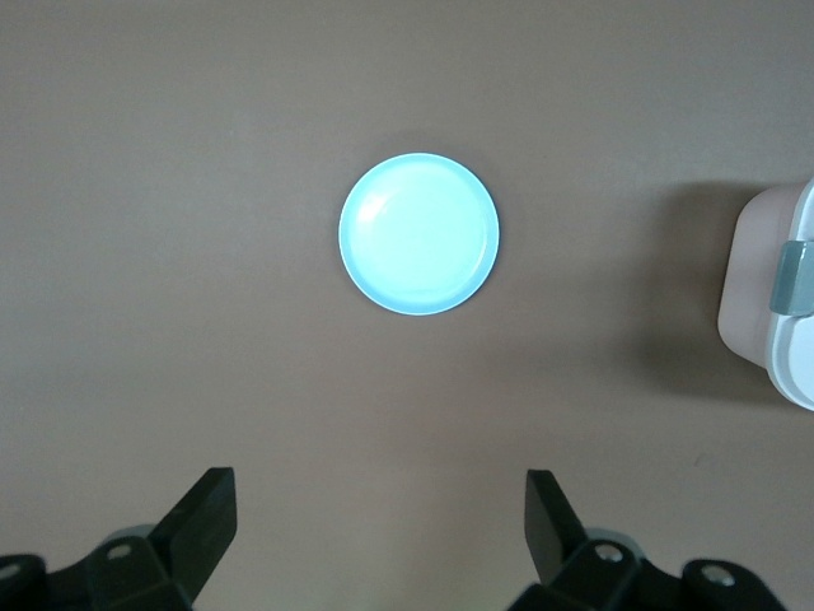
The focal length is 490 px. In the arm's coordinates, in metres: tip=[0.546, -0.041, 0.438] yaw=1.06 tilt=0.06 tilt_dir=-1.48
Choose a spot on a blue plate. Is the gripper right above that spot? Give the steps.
Blue plate: pixel (420, 232)
Where the gripper would land: (420, 317)
Error right in the picture ≈ 0.002 m
Error up in the picture ≈ 0.103 m
Picture right, in the arm's axes = (cos(yaw), sin(yaw)) = (cos(1.06), sin(1.06)) = (0.489, 0.872)
Picture up, in the arm's axes = (-sin(yaw), cos(yaw)) = (-0.872, 0.489)
Move = error right × picture right + error up × picture up = 0.002 × (0.489, 0.872) + 0.103 × (-0.872, 0.489) = (-0.089, 0.052) m
Target = tip + move = (0.546, -0.041) + (-0.089, 0.052) = (0.457, 0.011) m
Length of the move = √((-0.089)² + 0.052²) = 0.103 m
Lined up (within 0.02 m)? 0.103 ≥ 0.02, so no
